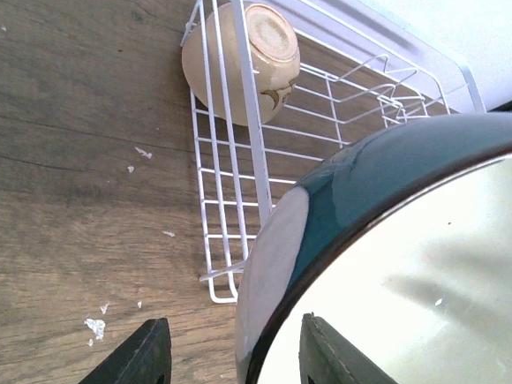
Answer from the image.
Forward gap along the gripper's axis between gripper tips and the cream bowl at (213, 71)? A rough figure will do. Approx. 244 millimeters.
Camera view: the cream bowl at (213, 71) left or right of the gripper? Left.
Along the hand's up/down axis, how far is the cream bowl at (213, 71) from the gripper's pointing line? A rough figure will do. Up: 56 millimeters.
